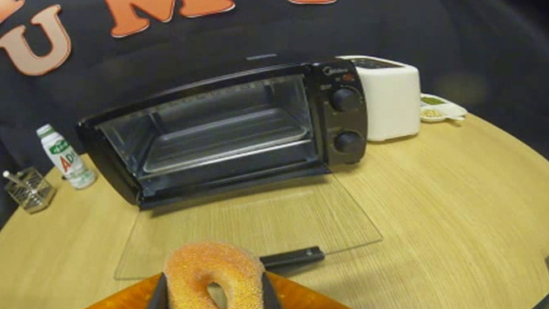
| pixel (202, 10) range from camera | 64.5 centimeters |
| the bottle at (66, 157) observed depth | 44.6 centimeters |
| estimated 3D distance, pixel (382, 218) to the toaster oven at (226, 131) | 27.6 centimeters |
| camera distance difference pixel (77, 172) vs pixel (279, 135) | 10.4 centimeters |
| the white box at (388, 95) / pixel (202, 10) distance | 58.0 centimeters |
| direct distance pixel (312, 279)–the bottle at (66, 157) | 53.9 centimeters |
